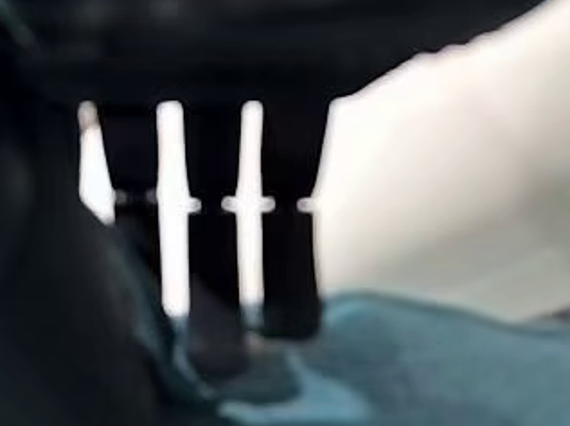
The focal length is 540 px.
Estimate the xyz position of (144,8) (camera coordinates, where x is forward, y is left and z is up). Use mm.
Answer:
(55, 15, 21)

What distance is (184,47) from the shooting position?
6.1cm

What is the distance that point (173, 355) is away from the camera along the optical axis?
0.103 m

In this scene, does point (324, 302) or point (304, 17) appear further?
point (324, 302)

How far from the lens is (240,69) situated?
67mm

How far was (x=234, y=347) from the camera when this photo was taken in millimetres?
106

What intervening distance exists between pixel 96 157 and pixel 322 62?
57 millimetres

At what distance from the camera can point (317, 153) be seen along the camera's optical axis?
10.1cm

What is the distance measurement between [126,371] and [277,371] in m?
0.040

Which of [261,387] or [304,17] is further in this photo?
[261,387]

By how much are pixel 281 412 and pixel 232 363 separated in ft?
0.060

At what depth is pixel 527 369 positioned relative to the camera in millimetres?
136

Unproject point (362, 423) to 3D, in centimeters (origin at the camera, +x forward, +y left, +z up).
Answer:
(11.9, -1.6, -4.5)

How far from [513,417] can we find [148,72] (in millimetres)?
112

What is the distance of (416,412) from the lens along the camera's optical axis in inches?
4.89

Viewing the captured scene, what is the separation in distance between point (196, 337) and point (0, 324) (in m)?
0.046

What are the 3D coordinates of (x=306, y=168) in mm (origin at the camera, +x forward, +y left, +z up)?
(103, -4, 8)

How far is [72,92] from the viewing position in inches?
2.55

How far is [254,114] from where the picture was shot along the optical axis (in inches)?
3.55
